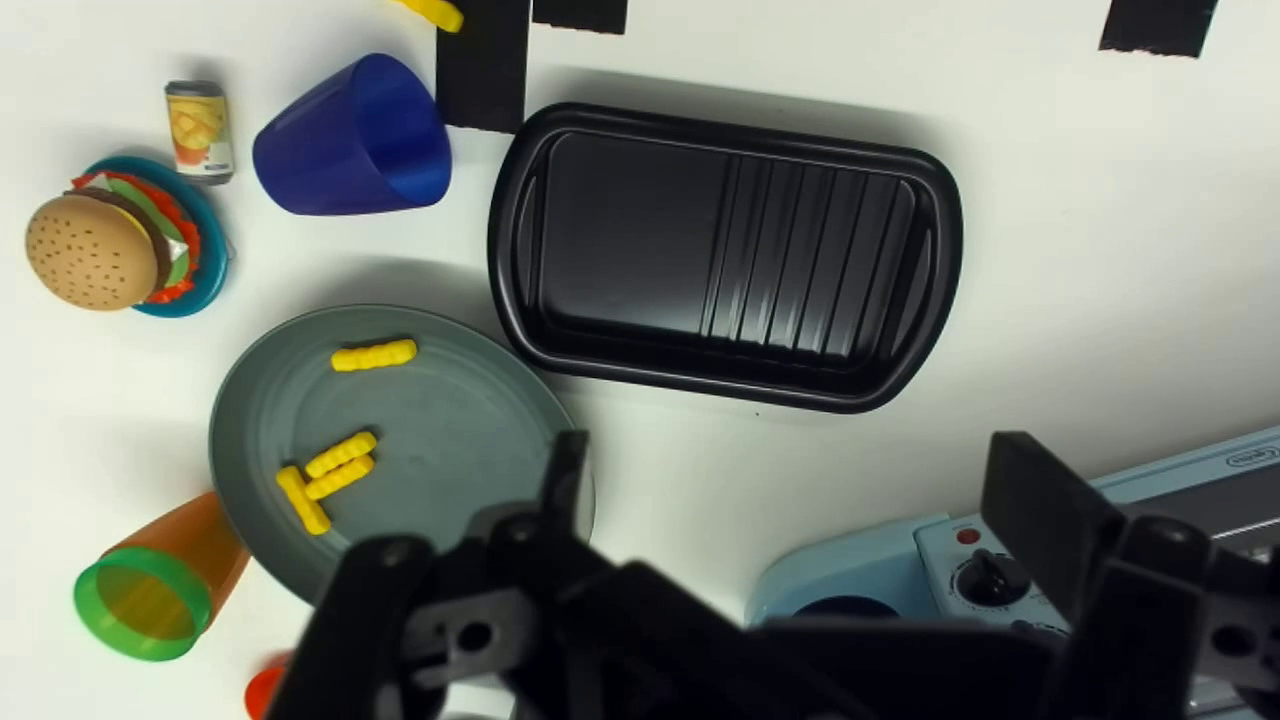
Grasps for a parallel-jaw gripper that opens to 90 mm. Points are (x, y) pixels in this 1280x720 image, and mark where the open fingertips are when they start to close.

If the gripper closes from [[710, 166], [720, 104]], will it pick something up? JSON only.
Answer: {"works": true}

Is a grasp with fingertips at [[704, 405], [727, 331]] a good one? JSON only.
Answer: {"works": true}

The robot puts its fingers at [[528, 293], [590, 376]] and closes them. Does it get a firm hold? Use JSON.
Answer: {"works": false, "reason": "misses"}

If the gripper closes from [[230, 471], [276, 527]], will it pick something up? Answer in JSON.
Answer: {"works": false, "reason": "finger_hits_object"}

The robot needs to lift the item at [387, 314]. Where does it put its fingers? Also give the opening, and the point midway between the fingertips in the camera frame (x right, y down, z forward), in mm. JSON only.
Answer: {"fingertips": [[348, 401], [407, 474]], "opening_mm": 63, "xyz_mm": [-176, 52, 491]}

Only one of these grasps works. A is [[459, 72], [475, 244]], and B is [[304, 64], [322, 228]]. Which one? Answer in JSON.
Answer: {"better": "B", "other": "misses"}

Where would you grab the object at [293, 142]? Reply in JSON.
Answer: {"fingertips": [[298, 68], [349, 232]]}

